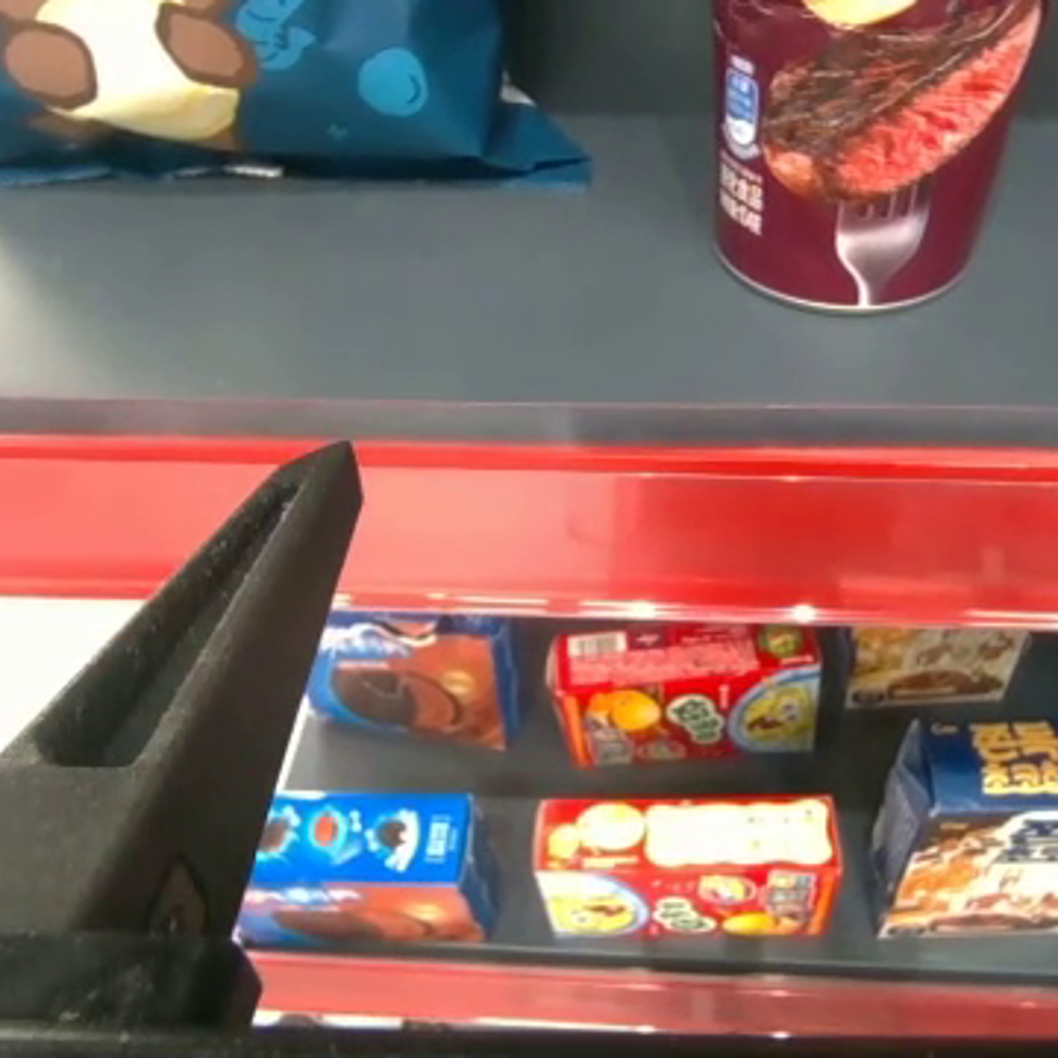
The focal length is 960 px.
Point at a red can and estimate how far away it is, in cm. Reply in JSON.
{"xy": [868, 83], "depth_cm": 18.5}
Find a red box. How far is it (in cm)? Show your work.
Position in the image: (709, 865)
Edges: (536, 866), (839, 866)
Size in pixels = 839 - 536 = 303 px
Actual size ≈ 14.2 cm
Depth = focal length × actual size / size in pixels = 960 × 14.2 / 303 = 45.0 cm
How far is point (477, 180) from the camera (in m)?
0.26
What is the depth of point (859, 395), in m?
0.20
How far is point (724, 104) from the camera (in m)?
0.21
